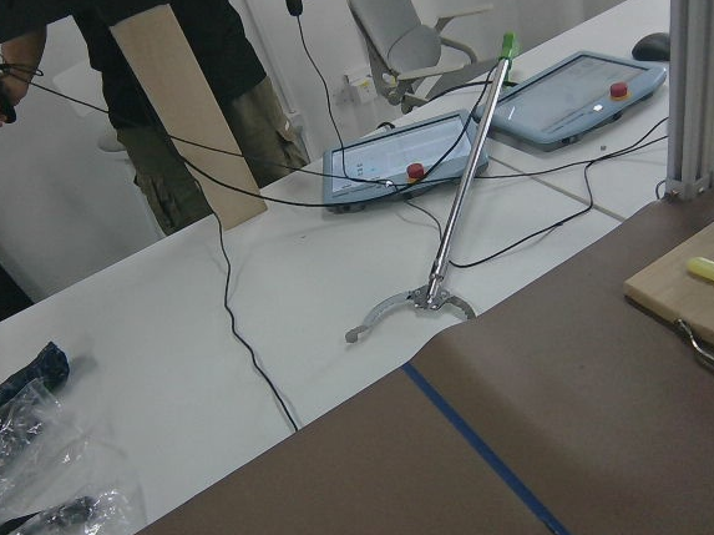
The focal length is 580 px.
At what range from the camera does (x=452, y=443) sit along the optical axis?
0.496 metres

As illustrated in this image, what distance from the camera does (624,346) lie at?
0.518m

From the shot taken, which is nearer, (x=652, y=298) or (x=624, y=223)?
(x=652, y=298)

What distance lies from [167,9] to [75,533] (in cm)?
72.4

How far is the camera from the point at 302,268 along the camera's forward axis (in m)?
0.931

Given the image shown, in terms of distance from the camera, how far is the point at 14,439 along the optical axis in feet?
2.463

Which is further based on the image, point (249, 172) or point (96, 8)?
point (249, 172)

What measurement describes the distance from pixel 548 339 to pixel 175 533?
38.0 centimetres

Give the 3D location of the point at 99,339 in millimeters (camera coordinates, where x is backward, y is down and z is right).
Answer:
(-943, 117, -417)

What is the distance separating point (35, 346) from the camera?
984 mm

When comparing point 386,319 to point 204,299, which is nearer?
point 386,319

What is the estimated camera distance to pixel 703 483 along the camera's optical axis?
1.349ft

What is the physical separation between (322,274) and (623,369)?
0.498 meters

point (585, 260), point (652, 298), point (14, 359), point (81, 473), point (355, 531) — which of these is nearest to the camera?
point (355, 531)

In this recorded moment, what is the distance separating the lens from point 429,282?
78.9 cm

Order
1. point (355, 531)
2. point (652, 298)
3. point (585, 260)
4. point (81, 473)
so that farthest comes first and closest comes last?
point (81, 473)
point (585, 260)
point (652, 298)
point (355, 531)

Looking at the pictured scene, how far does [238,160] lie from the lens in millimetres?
1024

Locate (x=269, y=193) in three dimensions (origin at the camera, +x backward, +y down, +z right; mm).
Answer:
(-1151, -146, -173)

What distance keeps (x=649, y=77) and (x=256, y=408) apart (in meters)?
0.864

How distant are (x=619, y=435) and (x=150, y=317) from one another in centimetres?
73.8

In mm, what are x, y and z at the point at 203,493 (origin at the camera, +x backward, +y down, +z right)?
(-530, 206, -140)

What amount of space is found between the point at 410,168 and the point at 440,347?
0.464 m

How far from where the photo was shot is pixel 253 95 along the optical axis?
1363mm
